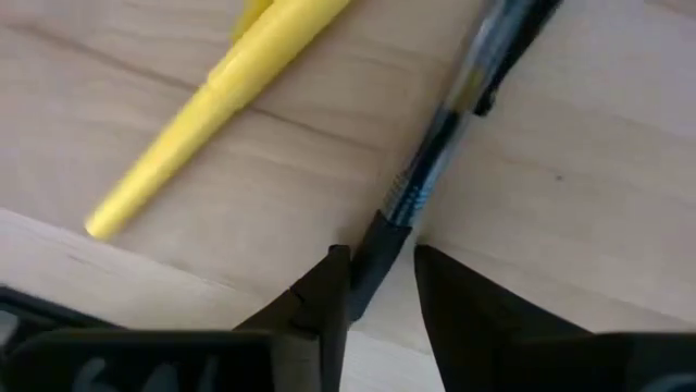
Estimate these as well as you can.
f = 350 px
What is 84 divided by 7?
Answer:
12
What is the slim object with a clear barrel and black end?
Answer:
It looks like a pen.
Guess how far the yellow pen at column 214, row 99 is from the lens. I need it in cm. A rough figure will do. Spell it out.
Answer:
eight centimetres
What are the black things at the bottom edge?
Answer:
Gripper fingers
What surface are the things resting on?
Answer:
They are resting on a light wooden surface.
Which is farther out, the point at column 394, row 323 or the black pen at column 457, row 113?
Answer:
the point at column 394, row 323
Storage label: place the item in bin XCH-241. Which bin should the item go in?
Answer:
The item should go in bin XCH-241.
